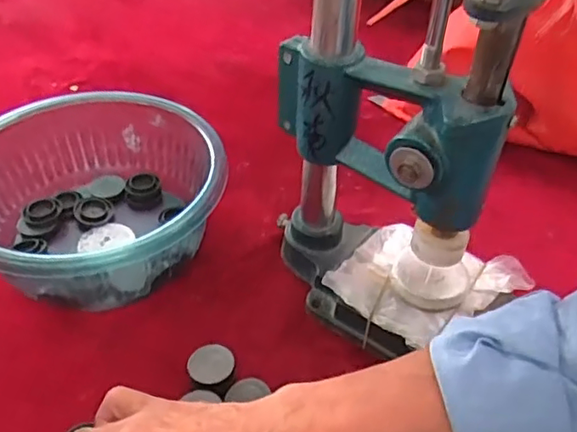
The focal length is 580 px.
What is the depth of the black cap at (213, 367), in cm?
41.0
